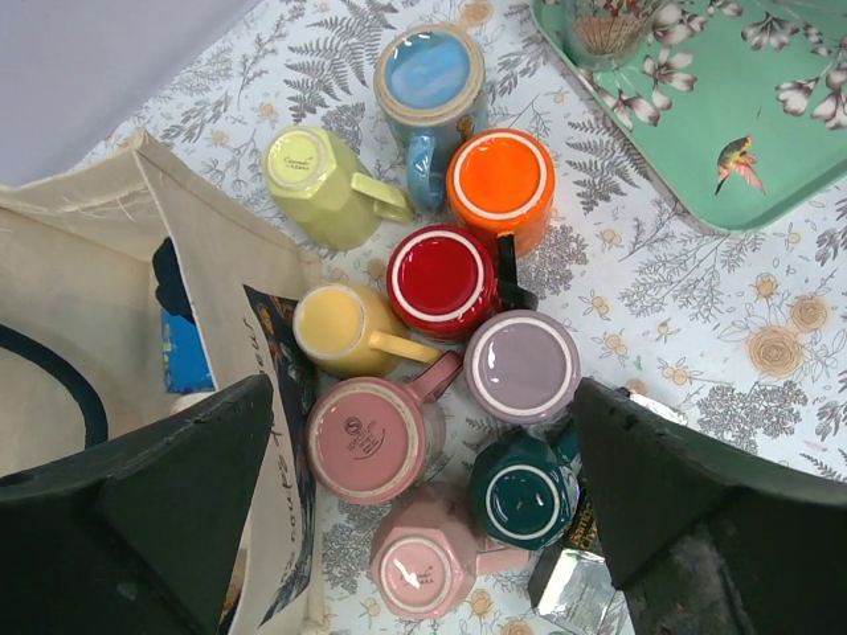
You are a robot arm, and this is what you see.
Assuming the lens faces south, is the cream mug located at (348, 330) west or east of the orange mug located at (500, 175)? East.
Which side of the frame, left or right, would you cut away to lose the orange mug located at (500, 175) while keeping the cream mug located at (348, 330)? Right.
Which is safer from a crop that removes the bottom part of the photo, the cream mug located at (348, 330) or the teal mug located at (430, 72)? The teal mug.
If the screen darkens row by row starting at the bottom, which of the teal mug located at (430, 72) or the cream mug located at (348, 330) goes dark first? The cream mug.
